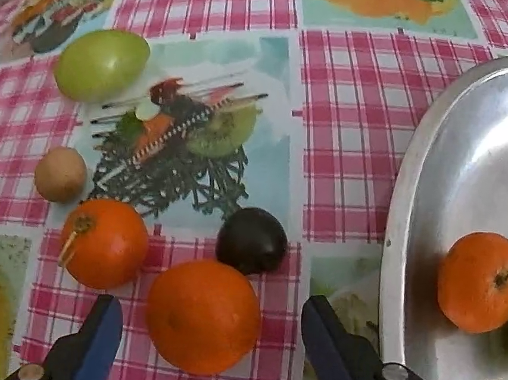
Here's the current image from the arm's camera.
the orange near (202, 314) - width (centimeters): 4
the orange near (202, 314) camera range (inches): 4
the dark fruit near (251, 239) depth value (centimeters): 13
